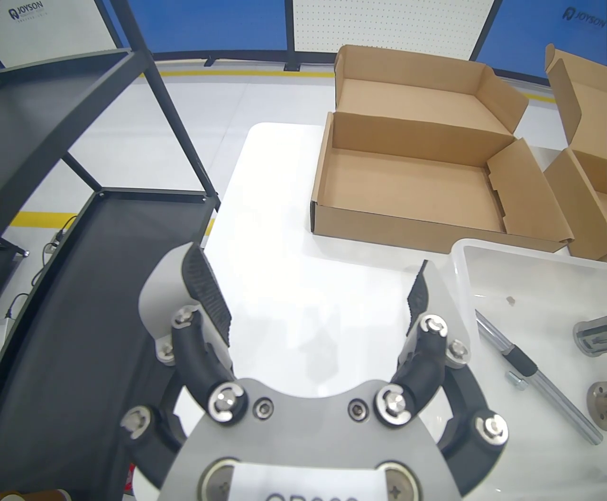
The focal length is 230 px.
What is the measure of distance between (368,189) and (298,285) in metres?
0.204

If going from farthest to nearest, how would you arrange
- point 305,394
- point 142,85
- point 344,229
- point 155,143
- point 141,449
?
point 142,85
point 155,143
point 344,229
point 305,394
point 141,449

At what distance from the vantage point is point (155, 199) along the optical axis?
67.2cm

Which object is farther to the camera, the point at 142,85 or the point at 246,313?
the point at 142,85

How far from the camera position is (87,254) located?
558mm

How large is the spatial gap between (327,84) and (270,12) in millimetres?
707

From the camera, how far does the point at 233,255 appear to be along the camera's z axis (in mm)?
316

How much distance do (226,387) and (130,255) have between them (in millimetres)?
635

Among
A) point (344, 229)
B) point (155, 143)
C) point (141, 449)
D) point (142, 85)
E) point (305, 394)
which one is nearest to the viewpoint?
point (141, 449)

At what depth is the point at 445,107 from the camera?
42.7cm

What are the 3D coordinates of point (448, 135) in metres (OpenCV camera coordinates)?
(0.255, -0.196, 0.369)

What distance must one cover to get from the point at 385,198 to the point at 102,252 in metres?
0.679

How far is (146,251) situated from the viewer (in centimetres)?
56.4

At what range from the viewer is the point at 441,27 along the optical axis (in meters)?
1.610

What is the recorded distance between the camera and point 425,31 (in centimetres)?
164.9

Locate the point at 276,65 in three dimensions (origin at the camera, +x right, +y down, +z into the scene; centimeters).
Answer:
(-18.8, -172.0, 202.0)

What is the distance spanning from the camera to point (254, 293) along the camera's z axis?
28.7cm

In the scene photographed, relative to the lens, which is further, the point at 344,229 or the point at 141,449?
the point at 344,229

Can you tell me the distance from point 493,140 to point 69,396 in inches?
34.31

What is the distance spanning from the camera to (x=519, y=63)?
1.741 metres

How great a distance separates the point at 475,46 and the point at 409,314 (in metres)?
2.640

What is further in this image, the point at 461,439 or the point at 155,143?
the point at 155,143

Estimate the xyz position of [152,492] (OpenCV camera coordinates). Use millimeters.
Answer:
(-136, 225, 190)
